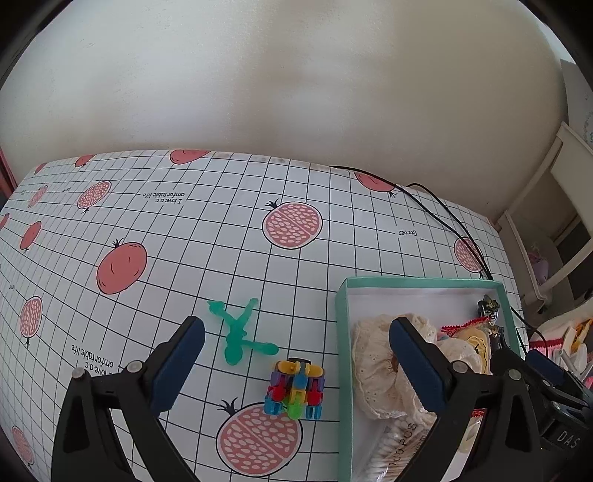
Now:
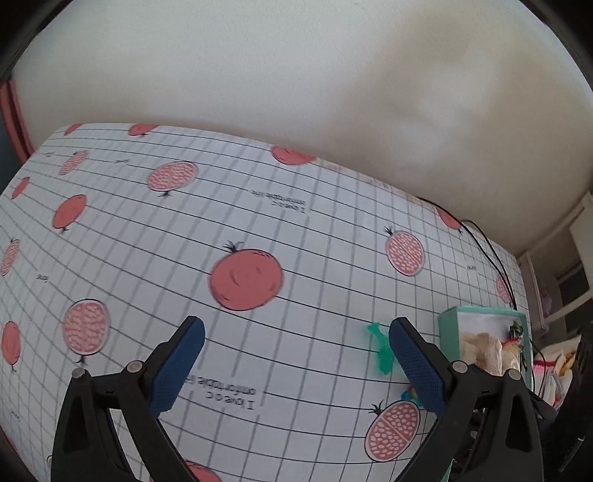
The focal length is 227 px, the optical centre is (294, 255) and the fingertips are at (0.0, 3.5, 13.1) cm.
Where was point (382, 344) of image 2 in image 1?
[230, 328]
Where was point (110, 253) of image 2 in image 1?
[48, 261]
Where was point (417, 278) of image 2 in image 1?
[304, 251]
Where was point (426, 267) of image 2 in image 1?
[322, 237]
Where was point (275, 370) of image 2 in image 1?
[127, 347]
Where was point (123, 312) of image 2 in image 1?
[49, 302]
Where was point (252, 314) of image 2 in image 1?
[118, 296]
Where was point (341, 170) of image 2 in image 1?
[233, 156]
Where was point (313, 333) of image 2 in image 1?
[161, 314]
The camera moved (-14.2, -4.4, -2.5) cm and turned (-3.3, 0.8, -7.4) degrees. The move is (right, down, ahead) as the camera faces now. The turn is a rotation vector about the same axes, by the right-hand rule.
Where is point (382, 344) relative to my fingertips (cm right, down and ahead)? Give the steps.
Match in image 1: (230, 328)
Lens distortion: too large to triangulate
Depth by eye: about 20.2 cm
Right of the camera: about 8.7 cm
Down from the camera: about 8.9 cm
From the fingertips = (right, down, depth) - fingertips = (8.7, 8.9, 20.2) - (0.0, 3.5, 13.1) = (8.7, 5.4, 7.1) cm
Between the fingers? no
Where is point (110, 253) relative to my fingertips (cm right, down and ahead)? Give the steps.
Match in image 1: (48, 261)
Lens distortion: too large to triangulate
Depth by eye: about 19.0 cm
Right of the camera: about -20.3 cm
Down from the camera: about -0.2 cm
From the fingertips = (right, down, depth) - fingertips = (-20.3, -0.2, 19.0) - (0.0, 3.5, 13.1) = (-20.3, -3.7, 5.9) cm
Between the fingers? no
